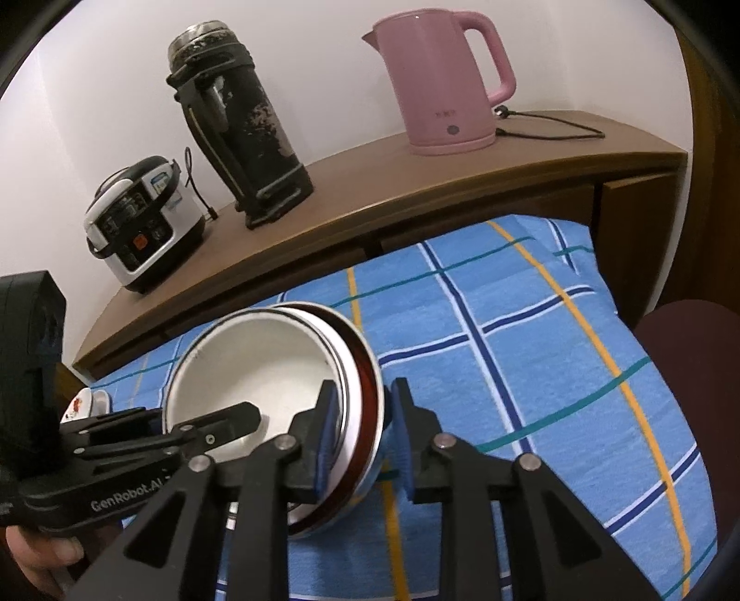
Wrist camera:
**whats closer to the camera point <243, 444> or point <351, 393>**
point <351, 393>

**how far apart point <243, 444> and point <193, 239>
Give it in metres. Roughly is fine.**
approximately 0.41 m

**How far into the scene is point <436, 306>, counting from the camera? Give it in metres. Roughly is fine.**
approximately 0.22 m

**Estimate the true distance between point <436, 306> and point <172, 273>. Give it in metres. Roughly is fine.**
approximately 0.43 m

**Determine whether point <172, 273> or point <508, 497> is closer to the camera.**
point <508, 497>

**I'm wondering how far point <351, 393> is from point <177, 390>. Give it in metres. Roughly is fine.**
approximately 0.11 m

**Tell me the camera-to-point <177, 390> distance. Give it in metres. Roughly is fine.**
approximately 0.13 m

